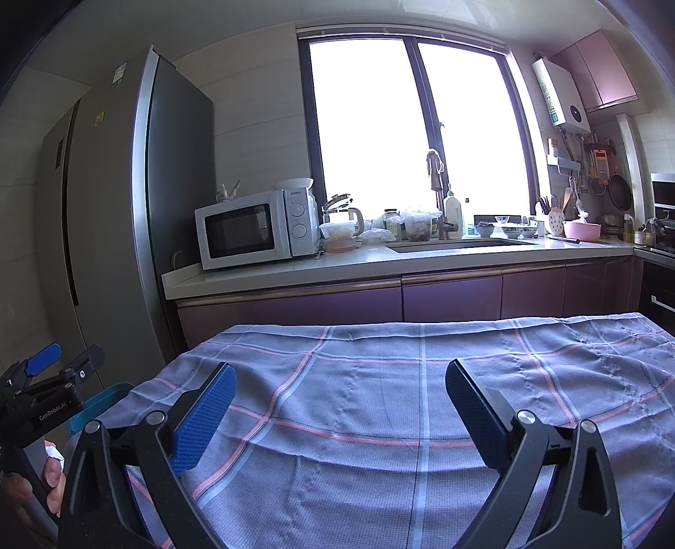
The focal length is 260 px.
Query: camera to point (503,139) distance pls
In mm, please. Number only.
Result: 1230
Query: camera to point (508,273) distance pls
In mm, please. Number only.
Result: 713
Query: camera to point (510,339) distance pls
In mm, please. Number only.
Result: 345
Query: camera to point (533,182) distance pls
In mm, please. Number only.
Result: 1282
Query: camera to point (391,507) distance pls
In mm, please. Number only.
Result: 143
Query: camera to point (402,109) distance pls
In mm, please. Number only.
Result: 1203
